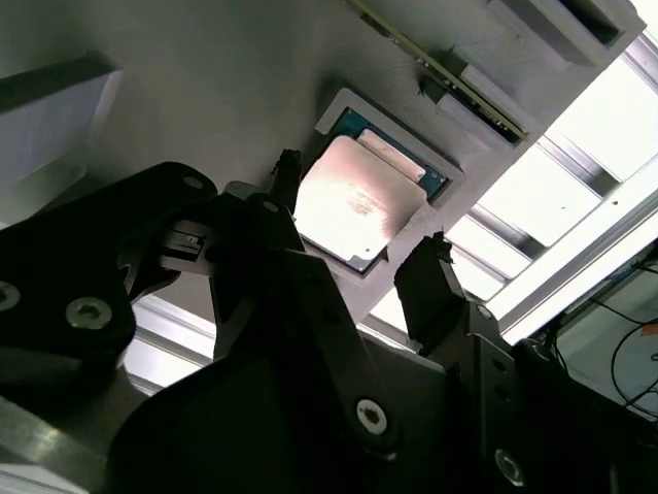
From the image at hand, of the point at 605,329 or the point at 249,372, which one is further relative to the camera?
the point at 605,329

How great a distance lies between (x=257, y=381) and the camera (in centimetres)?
6.9

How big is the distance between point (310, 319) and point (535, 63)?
0.127 m

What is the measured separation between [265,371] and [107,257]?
0.035 meters

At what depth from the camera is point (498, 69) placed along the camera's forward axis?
0.143m

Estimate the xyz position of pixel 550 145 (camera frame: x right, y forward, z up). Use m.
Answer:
(0.090, 0.165, 0.041)

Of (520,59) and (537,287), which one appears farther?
(537,287)

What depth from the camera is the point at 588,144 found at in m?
0.164

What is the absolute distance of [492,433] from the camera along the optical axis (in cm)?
7.2

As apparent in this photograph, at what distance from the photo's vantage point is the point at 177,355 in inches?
9.27

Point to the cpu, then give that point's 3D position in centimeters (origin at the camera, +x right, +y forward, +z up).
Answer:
(361, 200), at (1.2, 15.5, 1.8)

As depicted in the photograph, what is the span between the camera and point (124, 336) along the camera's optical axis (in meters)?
0.063

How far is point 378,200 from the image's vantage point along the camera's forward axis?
0.155 m

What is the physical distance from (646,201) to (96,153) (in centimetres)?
23.4

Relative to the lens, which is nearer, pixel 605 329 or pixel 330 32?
pixel 330 32

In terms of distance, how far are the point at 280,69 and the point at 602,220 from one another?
0.155 meters

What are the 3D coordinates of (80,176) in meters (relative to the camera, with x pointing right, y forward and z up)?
(-0.103, 0.168, 0.029)

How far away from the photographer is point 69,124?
133 mm
